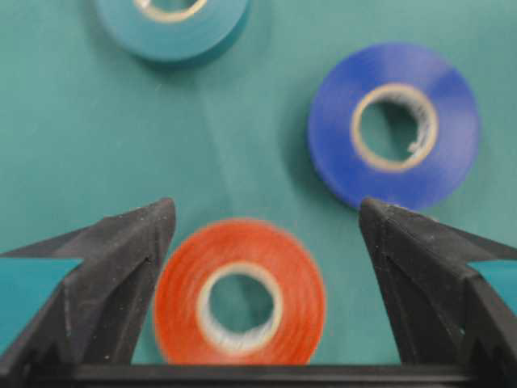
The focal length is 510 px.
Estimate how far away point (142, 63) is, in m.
0.248
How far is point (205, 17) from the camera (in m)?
0.230
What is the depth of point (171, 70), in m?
0.247
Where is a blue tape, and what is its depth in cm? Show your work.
Pixel: (356, 177)
Edge pixels: (309, 123), (479, 128)
Apparent size = √((479 − 309)² + (128 − 123)²) = 170 px
Physical size ≈ 7.4 cm
Distance from the camera = focal length × physical size / apparent size = 510 × 7.4 / 170 = 22.2 cm
